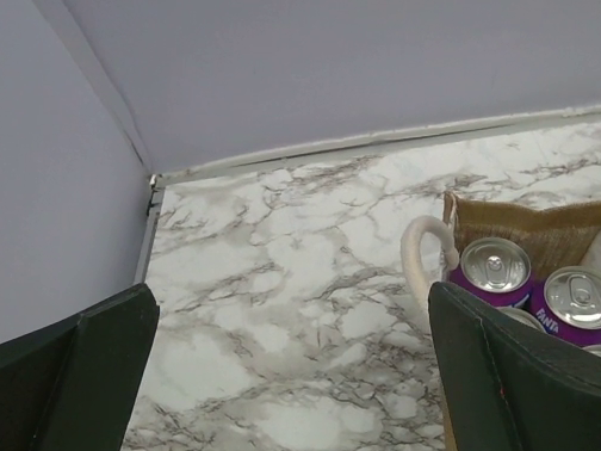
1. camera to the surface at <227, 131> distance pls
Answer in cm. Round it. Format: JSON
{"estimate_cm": 67}
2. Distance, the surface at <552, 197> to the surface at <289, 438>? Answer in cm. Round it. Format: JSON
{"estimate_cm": 40}
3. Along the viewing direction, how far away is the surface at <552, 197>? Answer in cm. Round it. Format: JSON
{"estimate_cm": 54}
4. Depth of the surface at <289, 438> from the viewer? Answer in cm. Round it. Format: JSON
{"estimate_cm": 43}
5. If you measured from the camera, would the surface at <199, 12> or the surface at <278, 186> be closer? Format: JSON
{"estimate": "surface at <199, 12>"}
